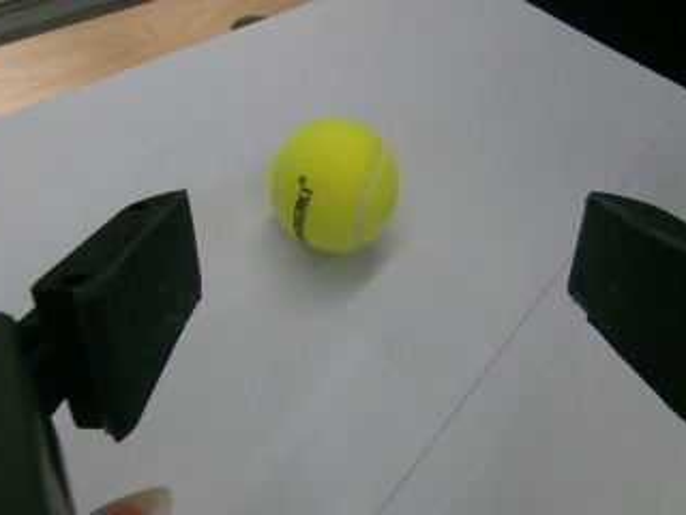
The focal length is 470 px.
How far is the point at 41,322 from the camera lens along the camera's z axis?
6.9cm

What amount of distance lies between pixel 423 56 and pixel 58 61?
0.284 meters

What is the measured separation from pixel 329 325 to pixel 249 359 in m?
0.041

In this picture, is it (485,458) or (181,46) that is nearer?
(485,458)

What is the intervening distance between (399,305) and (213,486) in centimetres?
11.9

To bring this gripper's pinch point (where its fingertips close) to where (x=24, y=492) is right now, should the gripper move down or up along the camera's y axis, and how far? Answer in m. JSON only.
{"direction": "down", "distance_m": 0.026}

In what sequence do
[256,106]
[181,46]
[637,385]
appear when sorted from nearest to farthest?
[637,385], [256,106], [181,46]

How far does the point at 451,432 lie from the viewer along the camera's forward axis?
0.208 m

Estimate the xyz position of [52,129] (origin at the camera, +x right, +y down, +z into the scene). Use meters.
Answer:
(-0.173, -0.076, 0.281)

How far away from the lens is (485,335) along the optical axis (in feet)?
0.789

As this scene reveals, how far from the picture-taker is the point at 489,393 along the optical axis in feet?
0.728

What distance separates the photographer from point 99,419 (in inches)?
2.89

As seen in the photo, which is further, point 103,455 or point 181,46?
point 181,46

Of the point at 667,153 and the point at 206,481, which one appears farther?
the point at 667,153

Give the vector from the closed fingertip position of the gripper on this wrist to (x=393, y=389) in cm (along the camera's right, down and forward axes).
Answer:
(1.6, 6.6, 10.8)

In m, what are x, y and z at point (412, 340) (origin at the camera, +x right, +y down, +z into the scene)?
(0.035, 0.041, 0.232)

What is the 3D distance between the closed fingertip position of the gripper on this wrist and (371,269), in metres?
0.146

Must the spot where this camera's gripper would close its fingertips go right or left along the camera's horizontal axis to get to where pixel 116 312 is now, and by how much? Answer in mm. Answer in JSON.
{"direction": "left", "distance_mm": 42}

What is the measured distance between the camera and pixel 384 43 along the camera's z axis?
15.35 inches

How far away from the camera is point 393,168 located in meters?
0.228

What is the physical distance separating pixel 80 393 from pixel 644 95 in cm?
49.2

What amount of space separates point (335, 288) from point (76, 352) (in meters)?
0.178

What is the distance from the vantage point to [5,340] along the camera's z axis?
64mm

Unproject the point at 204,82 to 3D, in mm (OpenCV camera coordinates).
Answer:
(-96, -121, 324)

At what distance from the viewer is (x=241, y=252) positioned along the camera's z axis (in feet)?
0.811

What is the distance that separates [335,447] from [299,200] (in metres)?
0.110

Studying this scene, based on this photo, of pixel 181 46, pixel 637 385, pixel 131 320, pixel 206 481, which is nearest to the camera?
pixel 131 320
